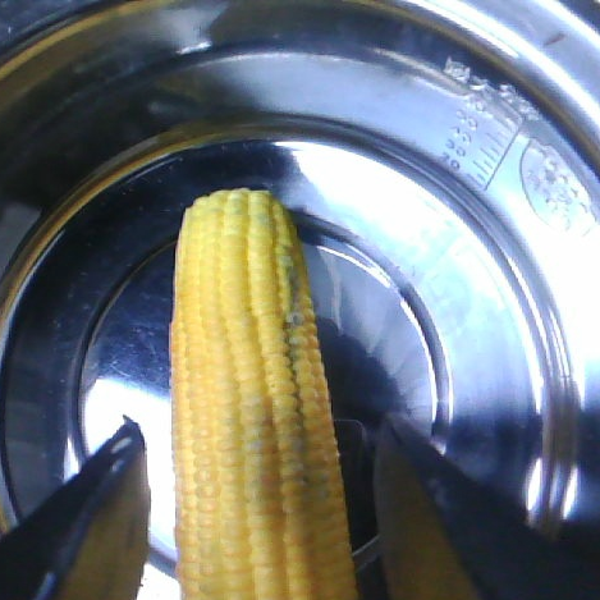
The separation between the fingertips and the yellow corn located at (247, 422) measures 1.9 inches.
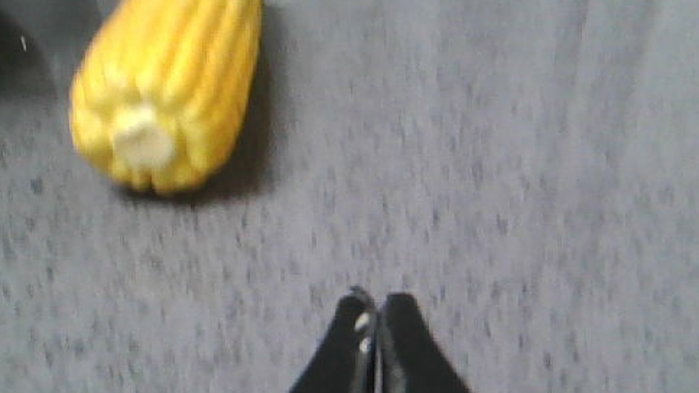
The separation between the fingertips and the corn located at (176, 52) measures 5.2 inches.
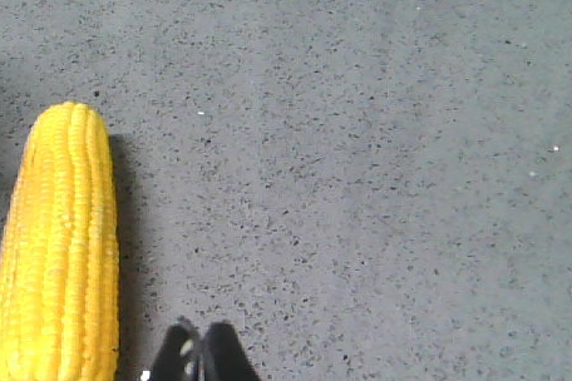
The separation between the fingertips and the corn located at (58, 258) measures 5.6 inches.
